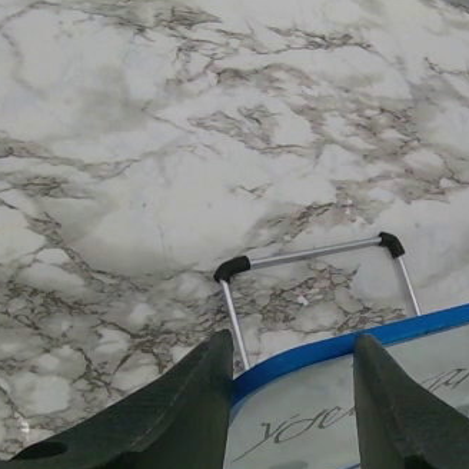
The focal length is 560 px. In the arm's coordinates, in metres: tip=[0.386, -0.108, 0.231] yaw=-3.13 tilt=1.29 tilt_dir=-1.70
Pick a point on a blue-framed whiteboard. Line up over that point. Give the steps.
Blue-framed whiteboard: at (308, 398)
Where the gripper would land: (291, 346)
Gap right in the image ≈ 0.018 m
Gap up in the image ≈ -0.007 m
Image right, in the arm's axes = (cos(yaw), sin(yaw)) = (cos(-3.13), sin(-3.13)) = (-1.000, -0.012)
Image up, in the arm's axes = (-sin(yaw), cos(yaw)) = (0.012, -1.000)
Move = gap right × image right + gap up × image up = 0.018 × (-1.000, -0.012) + (-0.007) × (0.012, -1.000) = (-0.018, 0.007) m
New position = tip + move = (0.386, -0.108) + (-0.018, 0.007) = (0.368, -0.101) m
Length of the move = √((-0.018)² + 0.007²) = 0.019 m
Lined up already (within 0.02 m)? 0.019 < 0.02, so yes
